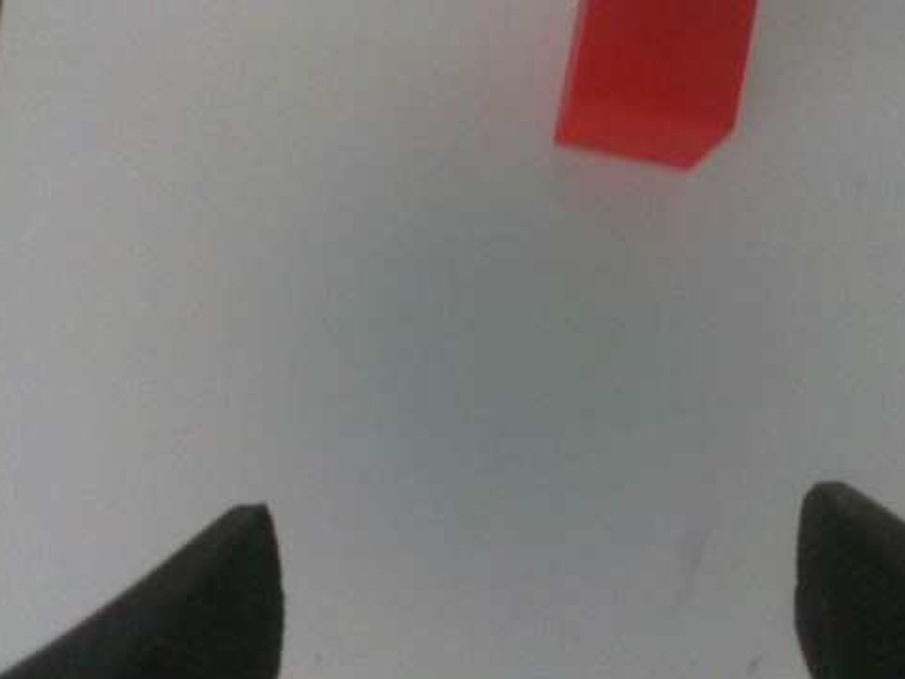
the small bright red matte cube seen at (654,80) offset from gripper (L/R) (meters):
0.036 right
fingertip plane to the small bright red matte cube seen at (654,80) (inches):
6.3
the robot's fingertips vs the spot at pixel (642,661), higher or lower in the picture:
higher
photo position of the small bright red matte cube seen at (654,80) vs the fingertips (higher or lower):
higher
